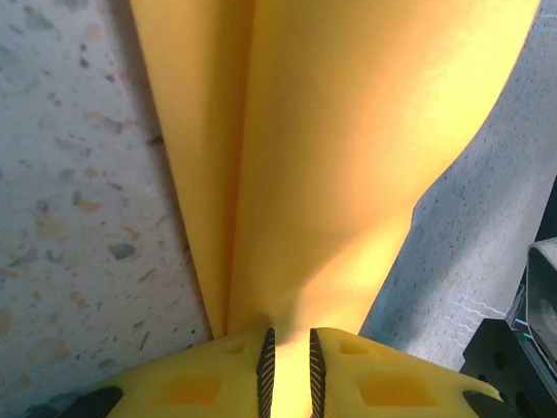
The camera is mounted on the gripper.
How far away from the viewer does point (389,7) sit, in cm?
About 6.4 centimeters from the camera.
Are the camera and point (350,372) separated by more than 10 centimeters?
Nope
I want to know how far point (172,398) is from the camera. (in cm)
Roughly 6.7 centimeters from the viewpoint.
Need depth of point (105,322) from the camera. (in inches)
Close to 2.5 inches.
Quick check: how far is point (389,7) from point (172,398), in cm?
About 7.4 centimeters, straight-line.
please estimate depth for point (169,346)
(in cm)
Its depth is about 7.6 centimeters.
